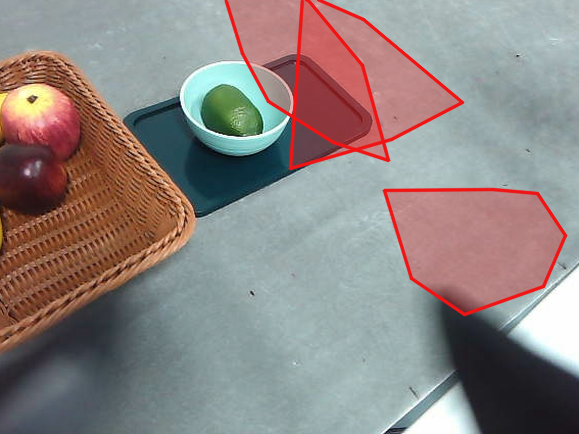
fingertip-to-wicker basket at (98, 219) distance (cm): 36.6
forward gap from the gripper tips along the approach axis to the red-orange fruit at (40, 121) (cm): 31.8
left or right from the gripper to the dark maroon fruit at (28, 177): left
